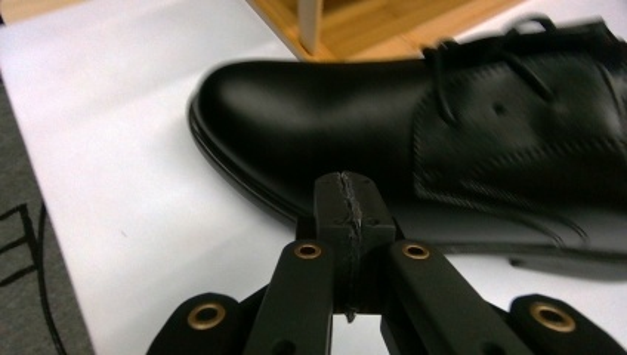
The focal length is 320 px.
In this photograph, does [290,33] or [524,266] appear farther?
[290,33]

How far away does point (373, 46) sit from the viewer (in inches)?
10.06

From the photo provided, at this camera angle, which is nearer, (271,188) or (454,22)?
(271,188)

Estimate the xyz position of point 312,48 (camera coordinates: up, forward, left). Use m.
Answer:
(0.098, 0.241, 0.001)

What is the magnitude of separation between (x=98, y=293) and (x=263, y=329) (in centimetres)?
17.4

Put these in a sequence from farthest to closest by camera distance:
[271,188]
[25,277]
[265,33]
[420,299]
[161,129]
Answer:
[25,277] > [265,33] > [161,129] > [271,188] > [420,299]

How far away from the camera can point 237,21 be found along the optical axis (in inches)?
10.83

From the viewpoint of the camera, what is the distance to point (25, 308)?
2.690 feet

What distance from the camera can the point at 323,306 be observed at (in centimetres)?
5.6

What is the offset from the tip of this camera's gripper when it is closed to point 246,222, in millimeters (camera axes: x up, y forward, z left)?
(-20, 84, 51)

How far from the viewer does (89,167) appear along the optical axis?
0.693 feet

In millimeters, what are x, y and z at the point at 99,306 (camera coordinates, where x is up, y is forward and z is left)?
(-71, 175, 117)

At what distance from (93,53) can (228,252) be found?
202 millimetres

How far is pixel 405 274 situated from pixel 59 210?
0.221m

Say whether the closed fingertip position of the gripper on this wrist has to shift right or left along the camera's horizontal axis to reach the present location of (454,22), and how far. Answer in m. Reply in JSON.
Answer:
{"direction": "right", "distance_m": 0.110}

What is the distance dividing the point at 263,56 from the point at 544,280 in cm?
24.6

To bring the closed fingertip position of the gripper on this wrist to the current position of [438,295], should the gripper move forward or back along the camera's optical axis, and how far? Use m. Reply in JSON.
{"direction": "back", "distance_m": 0.056}

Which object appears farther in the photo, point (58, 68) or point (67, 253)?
point (58, 68)

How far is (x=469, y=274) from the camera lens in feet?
0.615

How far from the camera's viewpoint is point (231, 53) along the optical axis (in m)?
0.258

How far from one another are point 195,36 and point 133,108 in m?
0.082

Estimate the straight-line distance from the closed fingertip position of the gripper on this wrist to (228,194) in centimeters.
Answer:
11.2

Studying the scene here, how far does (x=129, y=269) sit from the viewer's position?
0.184 metres

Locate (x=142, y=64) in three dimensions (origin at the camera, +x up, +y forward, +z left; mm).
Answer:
(90, 252, 135)

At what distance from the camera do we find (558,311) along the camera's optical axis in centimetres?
5.6

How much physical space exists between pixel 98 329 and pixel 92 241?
0.164ft

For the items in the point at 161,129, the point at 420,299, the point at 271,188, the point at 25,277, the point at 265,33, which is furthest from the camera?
the point at 25,277
